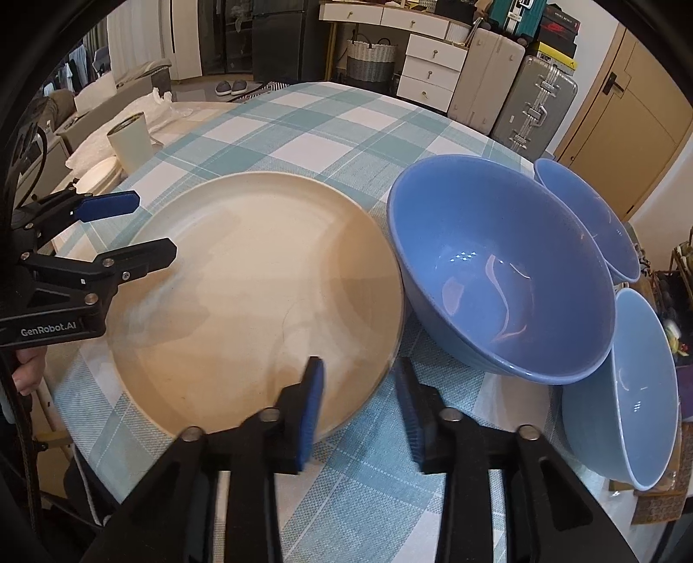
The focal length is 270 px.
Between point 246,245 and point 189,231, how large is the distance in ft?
0.187

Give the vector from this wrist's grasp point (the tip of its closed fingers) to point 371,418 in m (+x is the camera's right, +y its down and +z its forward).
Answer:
(0.007, 0.044, 0.038)

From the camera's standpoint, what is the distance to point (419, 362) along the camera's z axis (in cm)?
19.0

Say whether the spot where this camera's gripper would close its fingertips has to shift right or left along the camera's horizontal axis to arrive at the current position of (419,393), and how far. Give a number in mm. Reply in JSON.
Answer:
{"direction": "right", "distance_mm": 21}

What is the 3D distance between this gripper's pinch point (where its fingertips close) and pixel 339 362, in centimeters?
4.2

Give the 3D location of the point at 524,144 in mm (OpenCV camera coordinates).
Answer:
(1085, -1021, 1268)

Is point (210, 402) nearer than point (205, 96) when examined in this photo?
Yes

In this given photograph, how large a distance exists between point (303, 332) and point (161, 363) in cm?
10.9

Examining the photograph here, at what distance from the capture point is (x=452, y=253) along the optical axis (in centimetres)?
21.4

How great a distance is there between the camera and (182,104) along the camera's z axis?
0.575 m

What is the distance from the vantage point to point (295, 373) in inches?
6.53

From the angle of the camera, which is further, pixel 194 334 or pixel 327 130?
pixel 327 130

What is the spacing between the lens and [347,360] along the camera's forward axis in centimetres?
16.8

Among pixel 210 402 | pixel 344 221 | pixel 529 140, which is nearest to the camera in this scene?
pixel 210 402

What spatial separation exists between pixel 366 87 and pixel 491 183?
1965 millimetres

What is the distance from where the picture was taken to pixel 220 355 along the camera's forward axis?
168 millimetres

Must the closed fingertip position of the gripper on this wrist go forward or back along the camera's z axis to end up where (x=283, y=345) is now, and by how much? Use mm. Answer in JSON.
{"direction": "forward", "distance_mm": 44}

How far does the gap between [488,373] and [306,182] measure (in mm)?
214

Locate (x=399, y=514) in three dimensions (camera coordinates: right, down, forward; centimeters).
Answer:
(2.8, 14.5, 13.4)

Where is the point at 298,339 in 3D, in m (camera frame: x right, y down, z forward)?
(-0.041, 0.027, 0.175)

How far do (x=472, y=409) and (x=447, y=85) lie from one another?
188.8 centimetres

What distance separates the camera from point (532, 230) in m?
0.192

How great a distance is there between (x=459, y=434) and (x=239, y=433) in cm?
6.5

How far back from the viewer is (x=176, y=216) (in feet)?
0.588

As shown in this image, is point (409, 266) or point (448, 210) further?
point (448, 210)

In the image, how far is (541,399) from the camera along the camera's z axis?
0.184 meters

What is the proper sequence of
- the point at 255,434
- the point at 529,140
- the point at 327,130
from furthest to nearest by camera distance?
the point at 529,140
the point at 327,130
the point at 255,434
